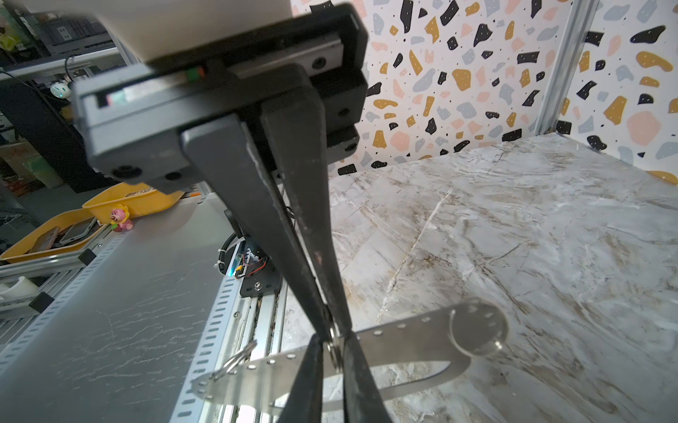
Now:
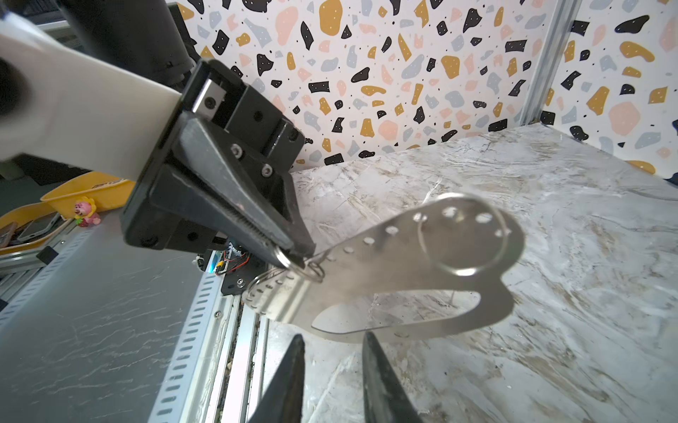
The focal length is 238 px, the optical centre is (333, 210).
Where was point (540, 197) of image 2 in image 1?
[553, 208]
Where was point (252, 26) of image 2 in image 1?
hidden
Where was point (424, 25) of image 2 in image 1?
[435, 41]
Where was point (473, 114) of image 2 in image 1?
[486, 124]
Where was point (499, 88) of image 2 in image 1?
[512, 99]
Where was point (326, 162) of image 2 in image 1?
[340, 172]
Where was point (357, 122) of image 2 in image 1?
[369, 134]
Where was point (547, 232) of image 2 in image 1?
[559, 243]
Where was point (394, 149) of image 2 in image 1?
[406, 159]
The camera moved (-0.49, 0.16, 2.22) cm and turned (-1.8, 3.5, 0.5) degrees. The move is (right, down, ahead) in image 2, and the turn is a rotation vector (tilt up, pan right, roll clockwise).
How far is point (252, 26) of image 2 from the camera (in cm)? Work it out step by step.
Match in image 1: hidden, so can't triangulate
Depth by eye: about 52.7 cm
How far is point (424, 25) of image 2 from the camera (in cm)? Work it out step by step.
Match in image 1: (435, 41)
Lens distortion: small, but non-square pixels can throw off triangulation
Depth by eye: about 55.6 cm
